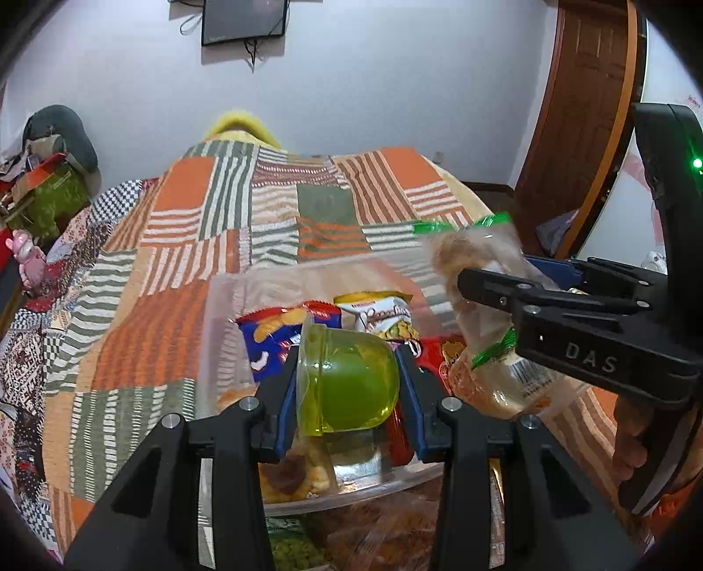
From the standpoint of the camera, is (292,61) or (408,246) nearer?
(408,246)

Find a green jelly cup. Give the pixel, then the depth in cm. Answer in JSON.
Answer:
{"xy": [352, 384], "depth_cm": 9.0}

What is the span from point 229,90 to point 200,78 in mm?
179

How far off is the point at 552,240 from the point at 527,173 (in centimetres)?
79.3

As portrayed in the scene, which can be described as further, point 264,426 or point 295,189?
point 295,189

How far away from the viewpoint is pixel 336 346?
9.8 centimetres

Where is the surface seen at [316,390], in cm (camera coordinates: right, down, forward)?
(-1.2, 3.7, 8.7)

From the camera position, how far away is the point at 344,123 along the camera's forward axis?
1319mm

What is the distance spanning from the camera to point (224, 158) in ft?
1.78

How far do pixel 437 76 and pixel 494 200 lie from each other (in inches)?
42.39

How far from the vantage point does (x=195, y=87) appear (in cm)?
89.1

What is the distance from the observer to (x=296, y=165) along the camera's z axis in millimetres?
619

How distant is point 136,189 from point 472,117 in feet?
6.34

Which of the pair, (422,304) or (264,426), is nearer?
(264,426)

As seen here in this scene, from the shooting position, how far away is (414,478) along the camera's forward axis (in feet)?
0.31

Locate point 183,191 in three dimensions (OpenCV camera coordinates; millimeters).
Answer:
(-353, -194, 462)

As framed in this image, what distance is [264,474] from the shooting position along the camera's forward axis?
0.12 meters

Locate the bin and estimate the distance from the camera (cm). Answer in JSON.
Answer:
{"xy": [229, 290], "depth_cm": 18.6}

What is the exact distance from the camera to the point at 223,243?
391 millimetres
